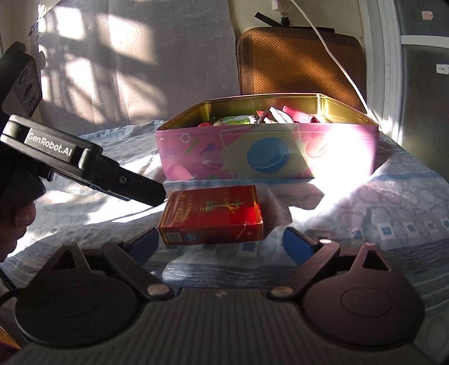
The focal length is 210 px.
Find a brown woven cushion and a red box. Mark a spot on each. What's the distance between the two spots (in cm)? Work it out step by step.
Brown woven cushion: at (300, 62), depth ≈ 44.5 cm
Red box: at (210, 220), depth ≈ 17.2 cm
Difference across the image ≈ 39.7 cm
Depth difference = 44.5 - 17.2 = 27.3 cm
Straight-line distance = sqrt(difference across the image^2 + depth difference^2) = sqrt(39.7^2 + 27.3^2) = 48.2 cm
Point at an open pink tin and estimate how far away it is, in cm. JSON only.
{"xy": [267, 157], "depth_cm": 24.5}
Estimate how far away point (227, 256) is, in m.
0.162
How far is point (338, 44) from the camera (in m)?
0.403
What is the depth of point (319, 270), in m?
0.065
